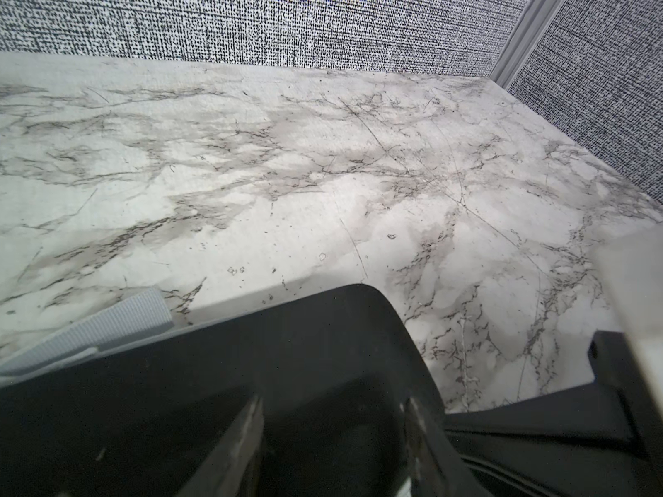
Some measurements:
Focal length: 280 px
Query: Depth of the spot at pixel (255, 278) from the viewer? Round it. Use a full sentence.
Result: The spot at pixel (255, 278) is at a depth of 16 centimeters.
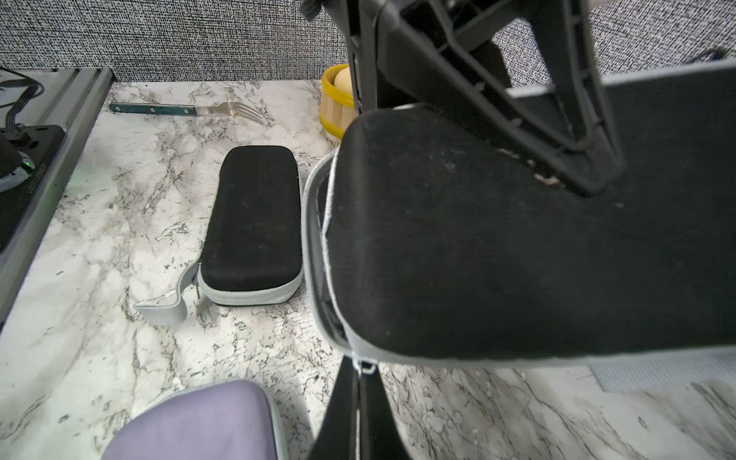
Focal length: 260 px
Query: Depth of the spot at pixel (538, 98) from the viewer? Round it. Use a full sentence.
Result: The spot at pixel (538, 98) is at a depth of 8 centimeters.
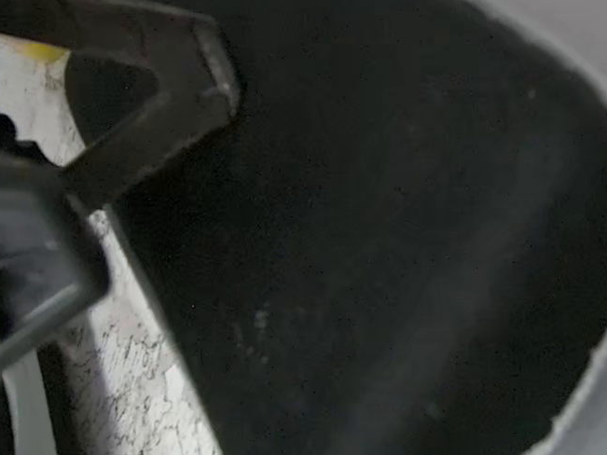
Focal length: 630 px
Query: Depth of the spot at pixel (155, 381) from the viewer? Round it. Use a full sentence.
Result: The spot at pixel (155, 381) is at a depth of 23 centimeters.
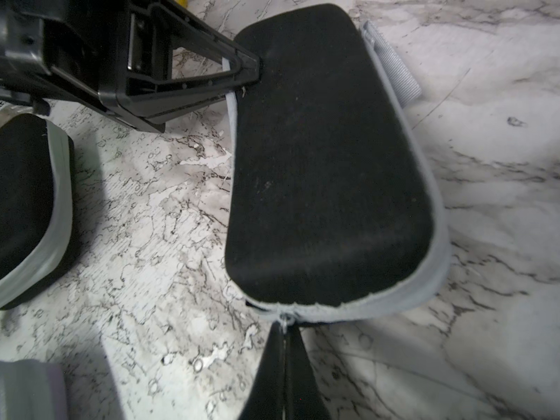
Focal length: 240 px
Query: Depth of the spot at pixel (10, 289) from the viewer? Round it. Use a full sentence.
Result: The spot at pixel (10, 289) is at a depth of 16 centimeters.
